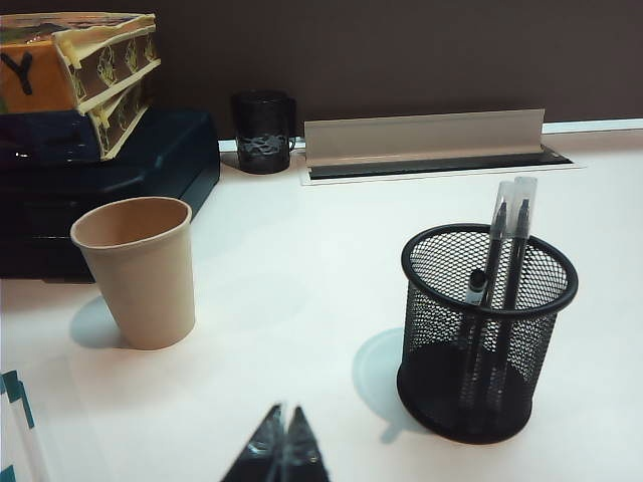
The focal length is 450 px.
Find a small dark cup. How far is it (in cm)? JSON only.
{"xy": [262, 112], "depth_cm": 60.5}
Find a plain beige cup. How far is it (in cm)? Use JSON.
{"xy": [157, 273], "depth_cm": 30.1}
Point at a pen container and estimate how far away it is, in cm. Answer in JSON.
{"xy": [465, 381], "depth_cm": 24.6}
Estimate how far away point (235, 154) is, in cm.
71.8
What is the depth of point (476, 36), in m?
0.665
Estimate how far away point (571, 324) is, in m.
0.350
